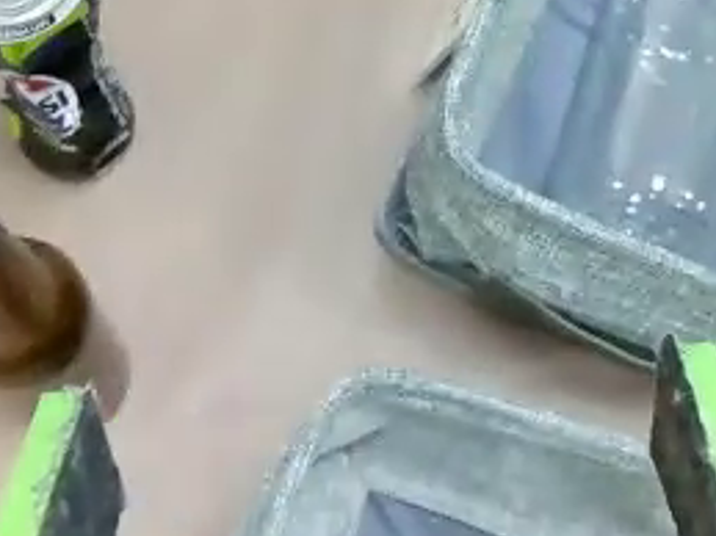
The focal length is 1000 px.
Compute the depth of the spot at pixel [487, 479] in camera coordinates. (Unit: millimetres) 422 millimetres
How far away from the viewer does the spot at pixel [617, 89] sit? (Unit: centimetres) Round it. 49 centimetres
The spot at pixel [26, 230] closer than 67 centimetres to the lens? Yes
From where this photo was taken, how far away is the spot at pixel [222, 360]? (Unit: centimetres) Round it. 44 centimetres
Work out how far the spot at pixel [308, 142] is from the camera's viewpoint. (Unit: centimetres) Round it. 48 centimetres
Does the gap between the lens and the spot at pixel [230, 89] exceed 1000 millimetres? No
